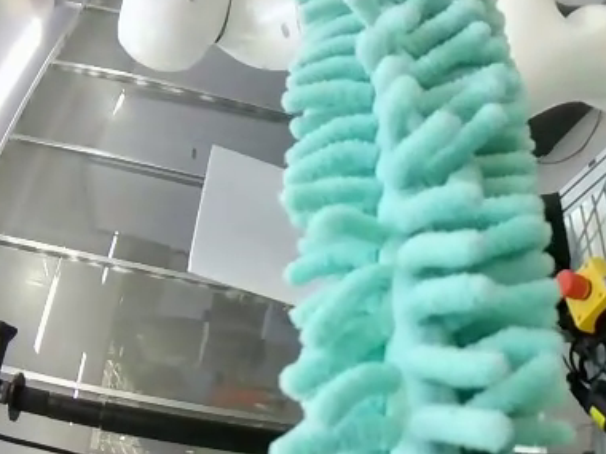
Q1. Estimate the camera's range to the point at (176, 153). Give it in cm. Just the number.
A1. 300

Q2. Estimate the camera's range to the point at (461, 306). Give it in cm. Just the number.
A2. 10

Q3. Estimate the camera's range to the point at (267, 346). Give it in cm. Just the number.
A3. 262

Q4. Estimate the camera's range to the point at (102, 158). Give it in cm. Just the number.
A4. 283

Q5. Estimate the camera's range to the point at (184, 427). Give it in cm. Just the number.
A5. 34

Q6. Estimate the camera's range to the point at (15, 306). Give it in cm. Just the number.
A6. 235

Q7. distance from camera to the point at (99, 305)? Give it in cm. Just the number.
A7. 248

